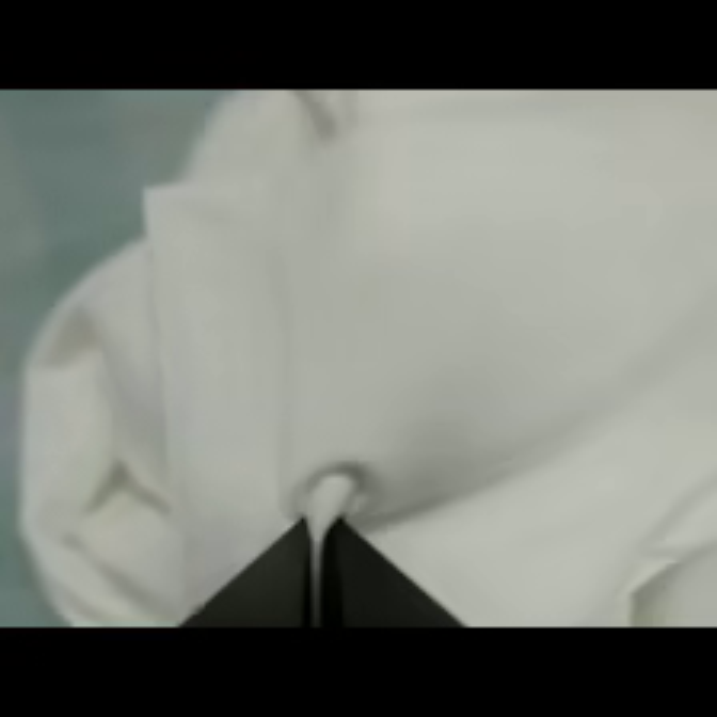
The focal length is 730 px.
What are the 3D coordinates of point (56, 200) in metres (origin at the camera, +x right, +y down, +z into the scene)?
(-0.092, -0.072, 0.265)

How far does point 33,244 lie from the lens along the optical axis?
268mm

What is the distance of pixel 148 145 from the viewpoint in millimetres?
256

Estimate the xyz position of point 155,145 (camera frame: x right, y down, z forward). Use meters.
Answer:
(-0.054, -0.088, 0.255)

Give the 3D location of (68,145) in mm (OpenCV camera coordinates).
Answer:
(-86, -90, 262)

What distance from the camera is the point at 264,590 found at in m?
0.144

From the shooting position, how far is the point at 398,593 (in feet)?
0.476

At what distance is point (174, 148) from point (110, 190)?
0.028 m

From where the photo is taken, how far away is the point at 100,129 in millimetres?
259

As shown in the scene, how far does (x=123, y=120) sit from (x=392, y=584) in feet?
0.626

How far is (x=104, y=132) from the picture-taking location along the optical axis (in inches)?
10.17

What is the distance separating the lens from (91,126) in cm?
25.9

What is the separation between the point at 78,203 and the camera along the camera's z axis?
0.863ft

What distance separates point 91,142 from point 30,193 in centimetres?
3.0

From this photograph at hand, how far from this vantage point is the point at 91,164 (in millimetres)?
261
